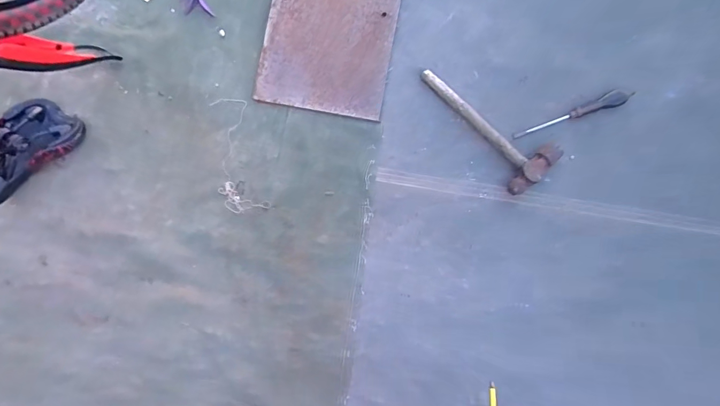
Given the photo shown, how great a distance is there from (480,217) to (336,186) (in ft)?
0.929

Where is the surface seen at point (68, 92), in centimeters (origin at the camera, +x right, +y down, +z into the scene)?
(-59.2, -22.3, 80.3)

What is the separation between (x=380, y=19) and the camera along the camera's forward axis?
0.780 m

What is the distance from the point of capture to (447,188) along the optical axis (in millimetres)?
777

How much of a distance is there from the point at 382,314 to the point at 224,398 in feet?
1.100

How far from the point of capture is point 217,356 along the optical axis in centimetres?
74.1

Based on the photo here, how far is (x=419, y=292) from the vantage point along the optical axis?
2.453 ft

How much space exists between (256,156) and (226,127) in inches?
3.37

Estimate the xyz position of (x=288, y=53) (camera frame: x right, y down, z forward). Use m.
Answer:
(-0.143, -0.297, 0.785)

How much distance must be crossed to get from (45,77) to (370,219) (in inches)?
28.15

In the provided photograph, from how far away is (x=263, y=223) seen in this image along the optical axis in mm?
775

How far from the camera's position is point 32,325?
77.7 cm

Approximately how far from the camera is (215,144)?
31.03 inches

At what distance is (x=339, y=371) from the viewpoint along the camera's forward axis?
2.501 ft

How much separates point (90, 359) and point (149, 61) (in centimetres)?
60.0

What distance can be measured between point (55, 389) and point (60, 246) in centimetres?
27.6

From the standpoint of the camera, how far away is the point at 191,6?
79.8 cm

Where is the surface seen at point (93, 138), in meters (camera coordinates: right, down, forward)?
(-0.531, -0.129, 0.788)
